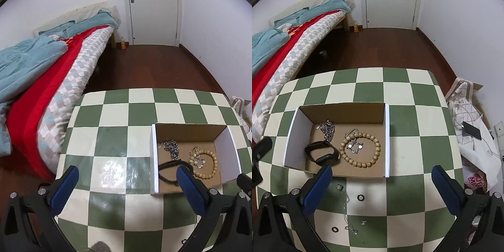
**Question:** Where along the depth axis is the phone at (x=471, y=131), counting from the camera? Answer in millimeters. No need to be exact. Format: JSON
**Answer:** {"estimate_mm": 487}

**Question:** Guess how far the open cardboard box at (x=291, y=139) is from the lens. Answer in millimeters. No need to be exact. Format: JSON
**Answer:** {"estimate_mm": 172}

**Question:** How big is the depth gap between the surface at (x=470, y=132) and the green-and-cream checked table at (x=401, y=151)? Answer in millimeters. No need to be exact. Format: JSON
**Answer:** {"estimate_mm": 256}

